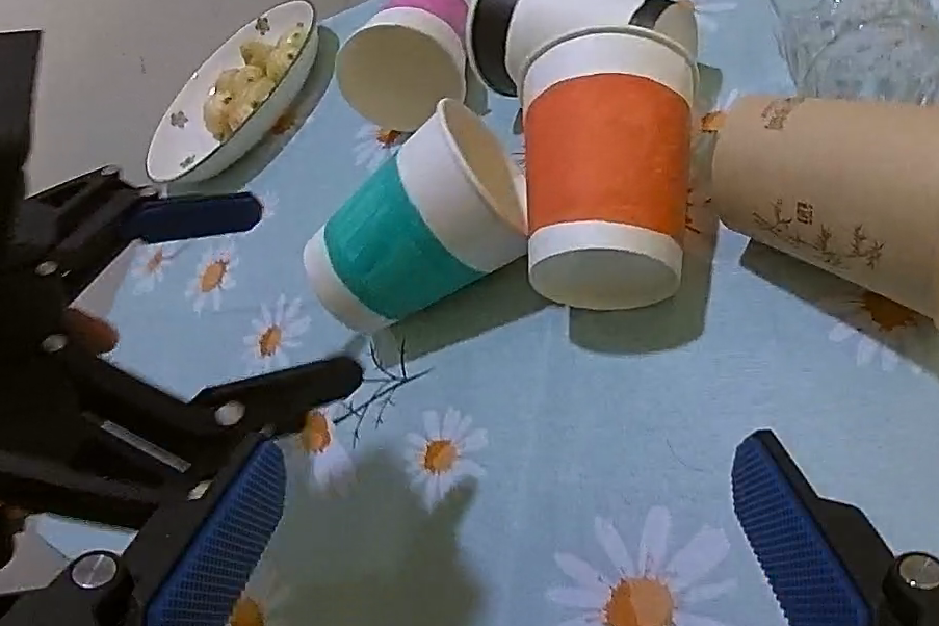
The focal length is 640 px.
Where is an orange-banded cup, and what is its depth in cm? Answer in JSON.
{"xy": [606, 98], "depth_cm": 22.0}
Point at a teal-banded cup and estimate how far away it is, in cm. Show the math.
Pixel: (434, 219)
Edges: (367, 180), (474, 282)
Apparent size = √((474 - 367)² + (282 - 180)²) = 148 px
Actual size ≈ 6.1 cm
Distance = focal length × actual size / apparent size = 640 × 6.1 / 148 = 26.4 cm
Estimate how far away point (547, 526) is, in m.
0.22
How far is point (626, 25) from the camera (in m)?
0.23
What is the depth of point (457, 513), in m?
0.24
